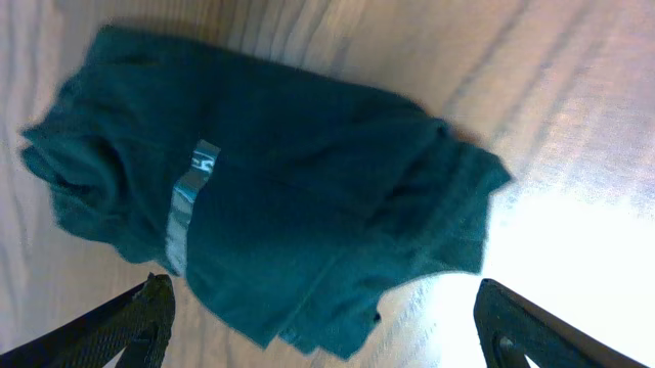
Input: How far is point 35,20 from me, looking through this camera?
Output: It's about 0.202 m away.
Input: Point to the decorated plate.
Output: The camera can't see the decorated plate from here.
Input: Can you see the dark garment? True or false?
Output: True.
Input: In this picture, how far from the camera is point 599,86?
Output: Point 599,86 sits about 0.129 m away.
